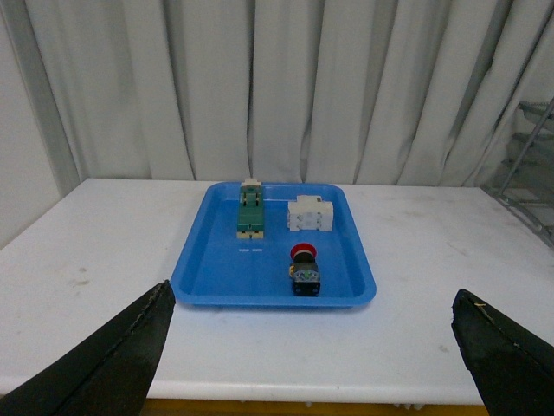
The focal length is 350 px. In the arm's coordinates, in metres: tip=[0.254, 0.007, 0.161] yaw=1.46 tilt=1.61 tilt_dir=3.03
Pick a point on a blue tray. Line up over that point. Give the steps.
Blue tray: pixel (223, 269)
Going straight down, the gripper lands: below the image
Gap right in the image: about -0.081 m
Gap up in the image: about 0.331 m
Image right, in the arm's axes = (cos(yaw), sin(yaw)) = (cos(1.46), sin(1.46)) = (0.111, 0.994)
Image up, in the arm's axes = (-sin(yaw), cos(yaw)) = (-0.994, 0.111)
Move = gap right * image right + gap up * image up = -0.081 * (0.111, 0.994) + 0.331 * (-0.994, 0.111) = (-0.338, -0.044) m
Target = tip + move = (0.254, 0.007) + (-0.338, -0.044) = (-0.084, -0.037) m
Distance to move = sqrt((-0.338)^2 + (-0.044)^2) = 0.341 m
Lined up before the move (within 0.02 m)? 0.341 >= 0.02, so no
